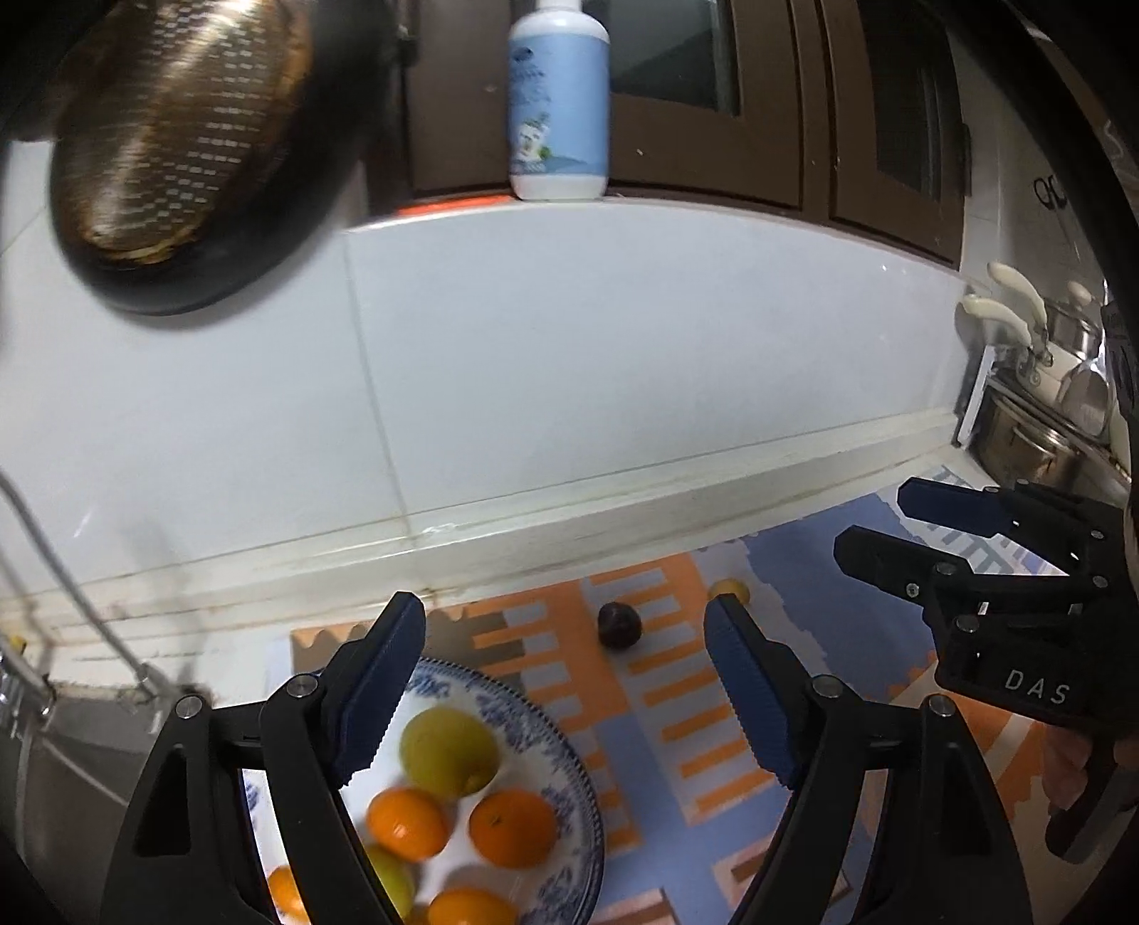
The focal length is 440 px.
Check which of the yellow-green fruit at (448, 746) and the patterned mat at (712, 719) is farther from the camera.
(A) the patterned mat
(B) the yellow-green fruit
A
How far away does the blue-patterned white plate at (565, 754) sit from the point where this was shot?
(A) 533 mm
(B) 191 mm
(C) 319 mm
B
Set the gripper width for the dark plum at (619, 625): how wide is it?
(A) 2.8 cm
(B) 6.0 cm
A
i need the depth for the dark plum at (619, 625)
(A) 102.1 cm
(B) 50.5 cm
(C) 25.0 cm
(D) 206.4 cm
C
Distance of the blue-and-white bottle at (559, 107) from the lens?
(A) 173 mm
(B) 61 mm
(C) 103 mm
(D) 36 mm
A
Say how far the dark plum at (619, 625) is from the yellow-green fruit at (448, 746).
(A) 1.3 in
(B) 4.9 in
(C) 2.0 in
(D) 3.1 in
B
